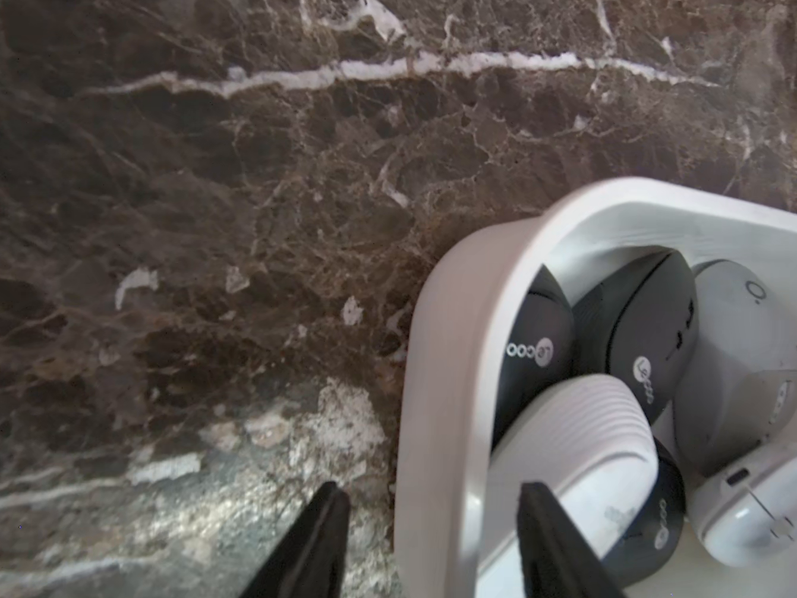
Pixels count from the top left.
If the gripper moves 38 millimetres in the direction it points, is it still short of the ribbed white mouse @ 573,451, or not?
no

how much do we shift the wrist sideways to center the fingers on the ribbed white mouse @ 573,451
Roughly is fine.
I'd say 39 millimetres right.

